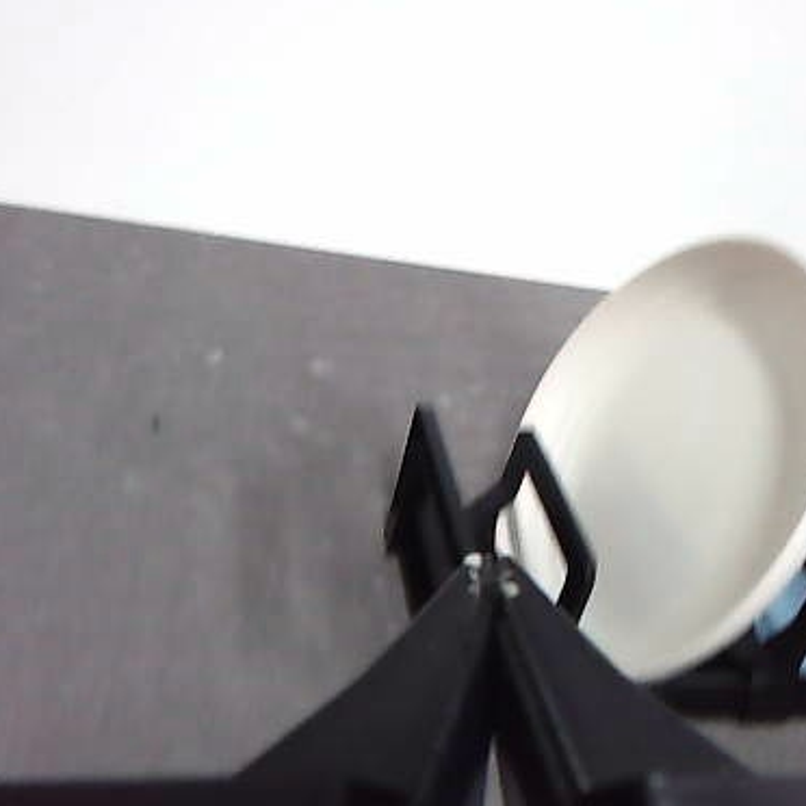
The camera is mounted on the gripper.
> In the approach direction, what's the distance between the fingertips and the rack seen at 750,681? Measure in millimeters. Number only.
246
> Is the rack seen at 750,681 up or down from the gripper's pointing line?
down
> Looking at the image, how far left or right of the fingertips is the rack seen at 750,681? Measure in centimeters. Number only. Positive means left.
-11.4
